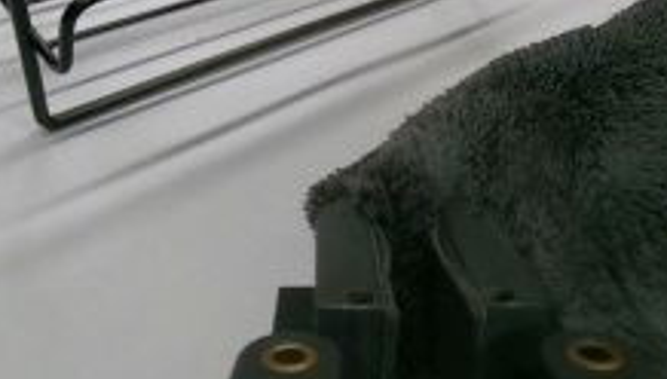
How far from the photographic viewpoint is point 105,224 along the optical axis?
183 millimetres

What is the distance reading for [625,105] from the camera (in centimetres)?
14.4

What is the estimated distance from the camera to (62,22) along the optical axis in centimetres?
17.3

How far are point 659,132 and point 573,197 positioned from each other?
0.033 meters

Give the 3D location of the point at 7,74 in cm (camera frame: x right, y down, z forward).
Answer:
(-10.2, -3.6, 20.8)

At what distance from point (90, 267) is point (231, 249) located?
3.8 cm

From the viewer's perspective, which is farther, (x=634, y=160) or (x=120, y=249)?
(x=120, y=249)

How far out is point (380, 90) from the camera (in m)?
0.244

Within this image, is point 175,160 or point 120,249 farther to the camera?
point 175,160

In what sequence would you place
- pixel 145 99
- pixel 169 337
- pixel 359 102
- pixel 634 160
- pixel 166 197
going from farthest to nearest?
pixel 359 102 → pixel 145 99 → pixel 166 197 → pixel 169 337 → pixel 634 160

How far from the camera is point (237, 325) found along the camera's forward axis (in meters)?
0.175

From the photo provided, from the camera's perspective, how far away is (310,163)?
0.215 m

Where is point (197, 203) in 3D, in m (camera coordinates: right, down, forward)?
(-0.040, 0.004, 0.196)

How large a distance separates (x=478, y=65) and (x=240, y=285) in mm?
141

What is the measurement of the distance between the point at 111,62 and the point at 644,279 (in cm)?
17.3

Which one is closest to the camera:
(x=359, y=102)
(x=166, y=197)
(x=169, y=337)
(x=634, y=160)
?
(x=634, y=160)

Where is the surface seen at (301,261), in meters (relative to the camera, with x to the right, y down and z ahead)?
(-0.009, 0.021, 0.191)

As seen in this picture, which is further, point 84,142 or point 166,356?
point 84,142

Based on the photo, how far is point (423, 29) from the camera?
0.272m

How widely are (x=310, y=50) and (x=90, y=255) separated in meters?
0.115

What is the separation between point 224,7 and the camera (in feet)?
0.823

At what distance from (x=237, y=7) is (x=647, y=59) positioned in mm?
154

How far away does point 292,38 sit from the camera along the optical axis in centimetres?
24.9
